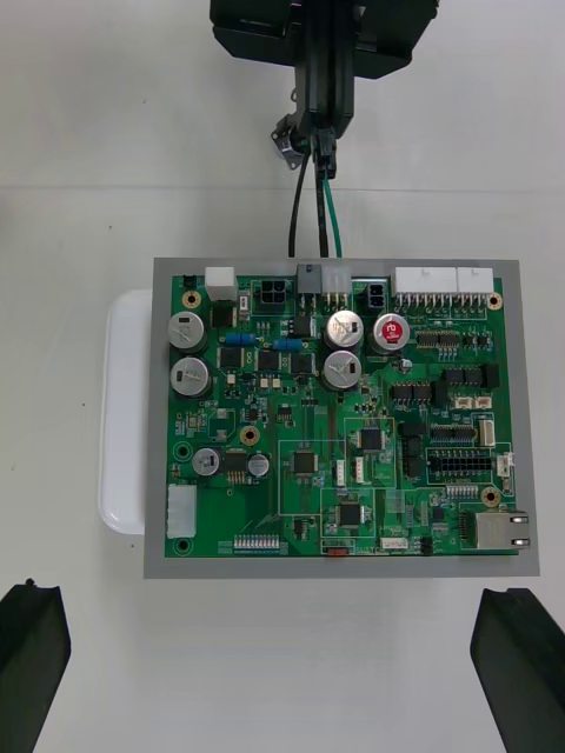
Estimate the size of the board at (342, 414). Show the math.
Actual size ≈ 17.0 cm
Opposite edges: (169, 416), (510, 414)
Size in the image = √((510 − 169)² + (416 − 414)²) = 341 px
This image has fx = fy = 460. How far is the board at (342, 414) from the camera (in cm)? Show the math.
Distance = focal length × actual size / size in the image = 460 × 17.0 / 341 = 22.9 cm
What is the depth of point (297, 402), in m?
0.23
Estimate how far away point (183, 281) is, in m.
0.24
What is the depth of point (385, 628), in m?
0.35
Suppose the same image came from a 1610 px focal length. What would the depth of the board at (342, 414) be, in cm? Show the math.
Distance = focal length × actual size / size in the image = 1610 × 17.0 / 341 = 80.3 cm
